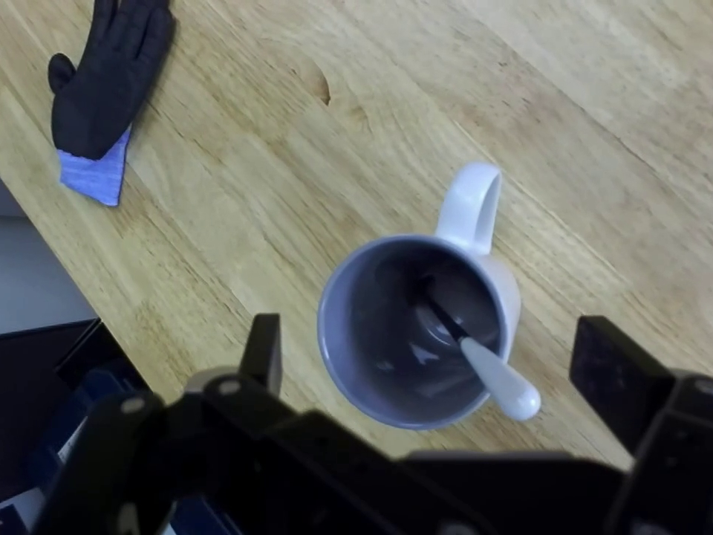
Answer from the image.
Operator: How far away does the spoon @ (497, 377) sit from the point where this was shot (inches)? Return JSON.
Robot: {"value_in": 8}
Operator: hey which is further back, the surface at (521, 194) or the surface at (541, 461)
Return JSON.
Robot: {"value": "surface at (521, 194)"}
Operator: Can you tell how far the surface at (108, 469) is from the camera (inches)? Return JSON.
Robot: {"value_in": 3}
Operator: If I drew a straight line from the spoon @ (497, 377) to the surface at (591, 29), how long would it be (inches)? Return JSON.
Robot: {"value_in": 9}
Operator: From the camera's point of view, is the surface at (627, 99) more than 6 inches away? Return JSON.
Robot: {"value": true}
